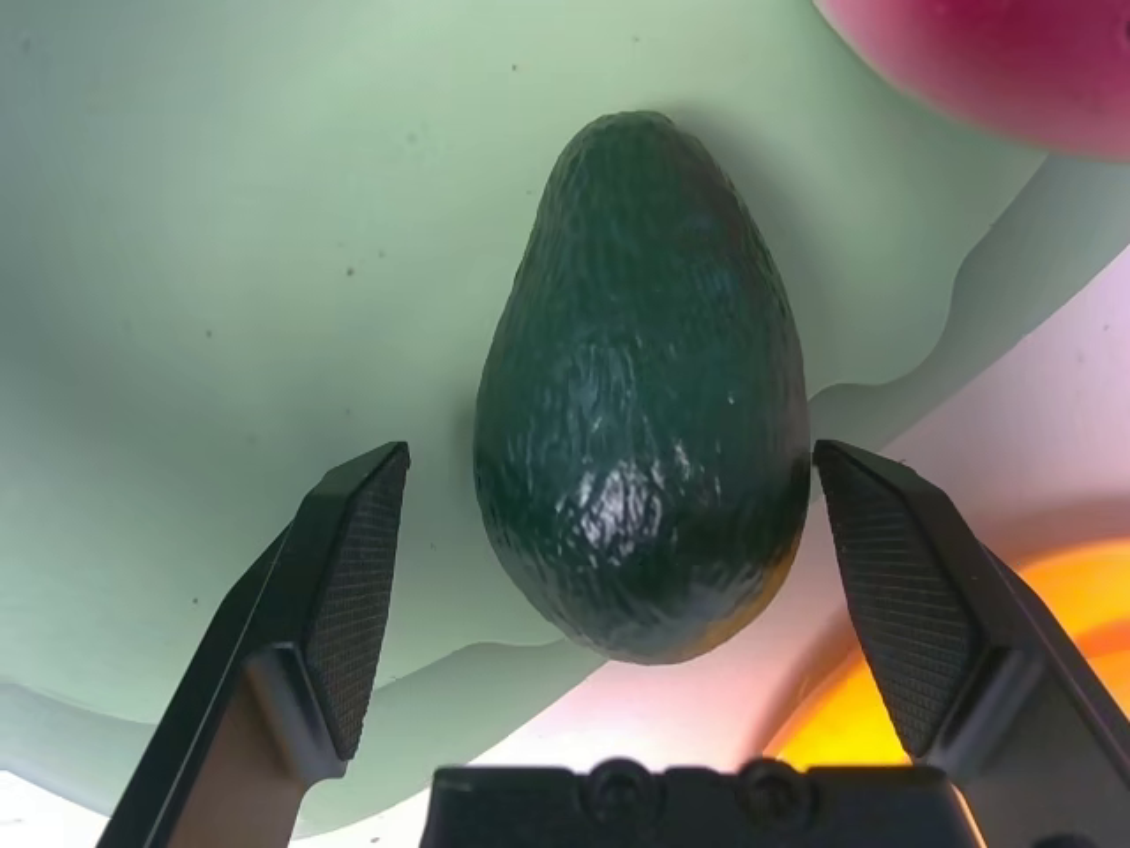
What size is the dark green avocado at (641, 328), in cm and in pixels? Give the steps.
Real size ~ 9.2 cm
Opposite edges: (641, 112), (641, 663)
Size in pixels = 663 - 112 = 551 px
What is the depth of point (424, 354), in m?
0.152
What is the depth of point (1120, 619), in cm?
17.4
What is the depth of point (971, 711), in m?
0.080
